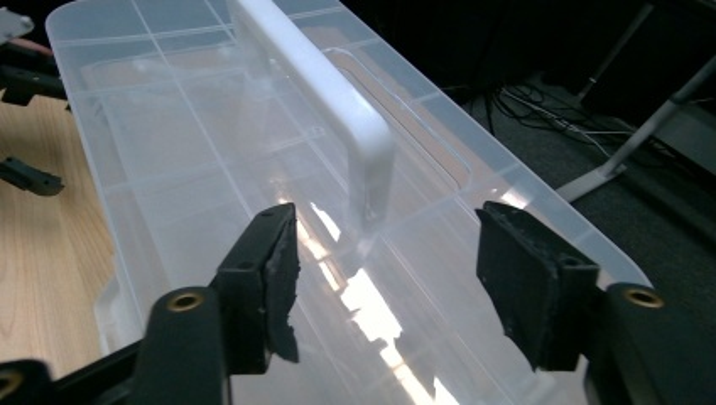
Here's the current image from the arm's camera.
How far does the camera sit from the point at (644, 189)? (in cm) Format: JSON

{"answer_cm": 150.9}

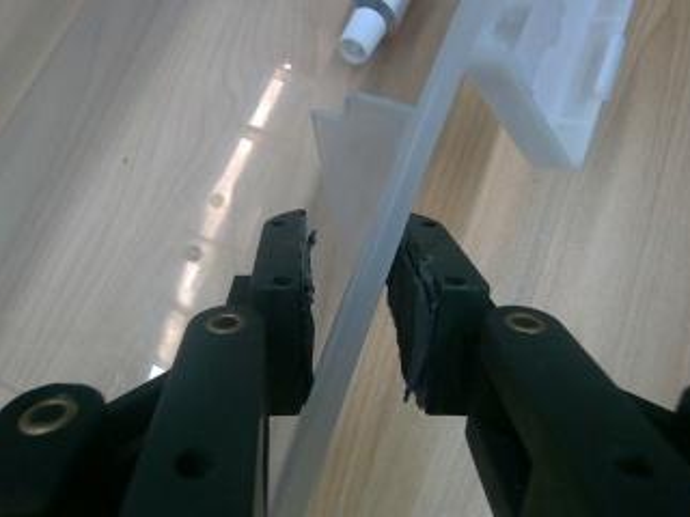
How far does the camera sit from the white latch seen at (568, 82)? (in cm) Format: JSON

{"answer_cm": 12.9}

